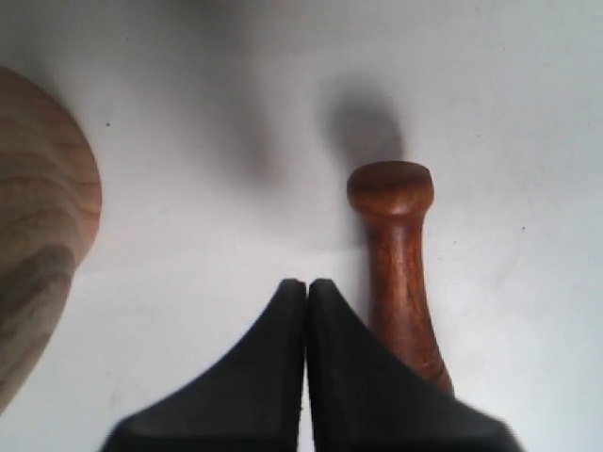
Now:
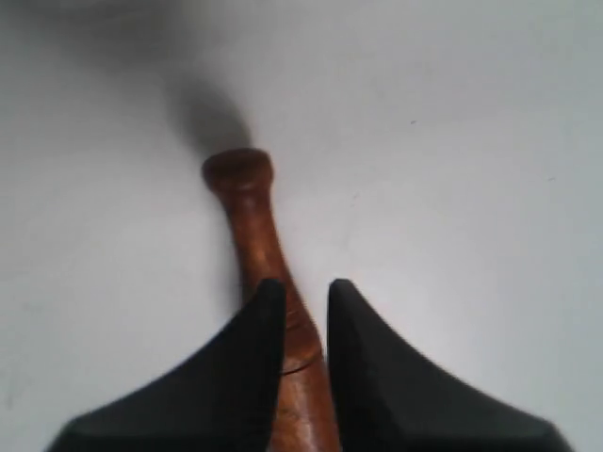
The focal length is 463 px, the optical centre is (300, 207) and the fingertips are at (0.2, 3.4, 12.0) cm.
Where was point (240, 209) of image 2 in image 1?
[386, 237]
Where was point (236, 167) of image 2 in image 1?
[386, 185]
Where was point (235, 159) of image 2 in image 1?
[386, 175]
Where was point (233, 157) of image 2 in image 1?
[384, 172]
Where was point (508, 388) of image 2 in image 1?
out of view
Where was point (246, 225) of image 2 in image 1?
[390, 257]
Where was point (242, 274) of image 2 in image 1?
[372, 311]
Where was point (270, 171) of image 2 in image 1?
[428, 195]
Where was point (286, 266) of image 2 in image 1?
[428, 306]
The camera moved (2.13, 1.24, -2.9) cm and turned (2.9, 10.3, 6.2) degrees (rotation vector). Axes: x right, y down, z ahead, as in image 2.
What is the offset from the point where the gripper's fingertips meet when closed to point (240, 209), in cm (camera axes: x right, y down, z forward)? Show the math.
Match in image 1: (386, 237)
Lens distortion: small
Corrected for the turn = (386, 237) rotated by (-2.9, -10.3, -6.2) degrees = (306, 255)
Parallax in x = 306 - 240 = 66 px
Pixels from centre = 306 - 300 = 6 px
Depth = (focal length * move right - pixels from centre * move ahead) / parallax = (463 * 2.13 - 6 * (-2.9)) / 66 = (986.19 - (-17.4)) / 66 = 1003.59 / 66 = 15.2 cm
Right of the camera = (x - centre x) * depth / focal length = (240 - 300) * 15.2 / 463 = -2.0 cm
Down from the camera = (y - centre y) * depth / focal length = (209 - 207) * 15.2 / 463 = 0.1 cm
Offset = (right, down, depth) - fingertips = (-2.0, 0.1, 15.2) - (0.2, 3.4, 12.0) = (-2.2, -3.3, 3.2) cm
Between the fingers? no
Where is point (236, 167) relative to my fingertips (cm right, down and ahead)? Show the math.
Match in image 1: (386, 185)
Lens distortion: small
Corrected for the turn = (386, 185) rotated by (-2.9, -10.3, -6.2) degrees = (300, 204)
Parallax in x = 300 - 236 = 64 px
Pixels from centre = 300 - 300 = 0 px
Depth = (focal length * move right - pixels from centre * move ahead) / parallax = (463 * 2.13 - 0 * (-2.9)) / 64 = (986.19 - 0) / 64 = 986.19 / 64 = 15.4 cm
Right of the camera = (x - centre x) * depth / focal length = (236 - 300) * 15.4 / 463 = -2.1 cm
Down from the camera = (y - centre y) * depth / focal length = (167 - 207) * 15.4 / 463 = -1.3 cm
Offset = (right, down, depth) - fingertips = (-2.1, -1.3, 15.4) - (0.2, 3.4, 12.0) = (-2.3, -4.7, 3.4) cm
Between the fingers? no
